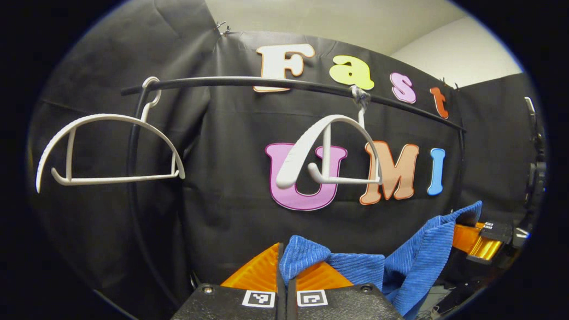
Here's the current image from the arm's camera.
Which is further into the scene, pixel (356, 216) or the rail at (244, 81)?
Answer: pixel (356, 216)
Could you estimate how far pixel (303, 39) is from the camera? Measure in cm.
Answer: 70.9
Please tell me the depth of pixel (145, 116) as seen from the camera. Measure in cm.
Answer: 20.2
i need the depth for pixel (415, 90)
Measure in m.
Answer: 0.710
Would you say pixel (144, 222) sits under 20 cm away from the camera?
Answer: No
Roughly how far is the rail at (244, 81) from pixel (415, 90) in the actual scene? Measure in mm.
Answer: 991
